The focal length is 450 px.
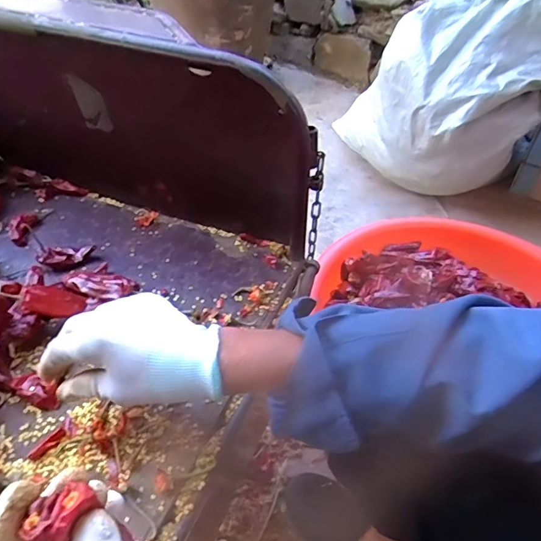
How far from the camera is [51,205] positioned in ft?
2.046

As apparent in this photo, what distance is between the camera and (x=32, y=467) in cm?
37.8

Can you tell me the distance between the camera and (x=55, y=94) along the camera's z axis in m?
0.555

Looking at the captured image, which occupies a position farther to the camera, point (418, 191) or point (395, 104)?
point (418, 191)

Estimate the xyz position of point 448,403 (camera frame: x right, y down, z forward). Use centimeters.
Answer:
(12.4, 9.3, 30.1)

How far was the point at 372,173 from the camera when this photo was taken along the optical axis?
4.740 ft

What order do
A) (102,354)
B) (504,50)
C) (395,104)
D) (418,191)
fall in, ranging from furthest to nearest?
1. (418,191)
2. (395,104)
3. (504,50)
4. (102,354)

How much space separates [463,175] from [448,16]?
401 millimetres

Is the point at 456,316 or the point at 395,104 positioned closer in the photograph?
the point at 456,316

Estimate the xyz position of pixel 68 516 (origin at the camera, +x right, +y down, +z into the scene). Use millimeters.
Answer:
(-94, 116, 214)

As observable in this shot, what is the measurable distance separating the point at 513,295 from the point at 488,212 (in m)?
0.542

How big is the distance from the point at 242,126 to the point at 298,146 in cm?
6.4

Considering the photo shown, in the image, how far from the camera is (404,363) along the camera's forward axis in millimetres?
314

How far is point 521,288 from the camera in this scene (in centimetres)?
91.7

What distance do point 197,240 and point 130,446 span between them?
0.272 meters

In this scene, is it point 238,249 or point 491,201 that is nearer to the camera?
point 238,249

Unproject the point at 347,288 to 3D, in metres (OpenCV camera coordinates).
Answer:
(0.143, 0.034, 0.815)

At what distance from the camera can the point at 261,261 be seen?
550 millimetres

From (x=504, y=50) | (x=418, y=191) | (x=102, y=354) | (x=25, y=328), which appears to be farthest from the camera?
(x=418, y=191)

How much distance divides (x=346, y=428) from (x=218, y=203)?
1.102 feet

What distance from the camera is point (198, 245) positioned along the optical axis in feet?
1.886

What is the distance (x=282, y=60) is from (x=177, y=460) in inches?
75.72

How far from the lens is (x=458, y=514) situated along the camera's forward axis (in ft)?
1.450
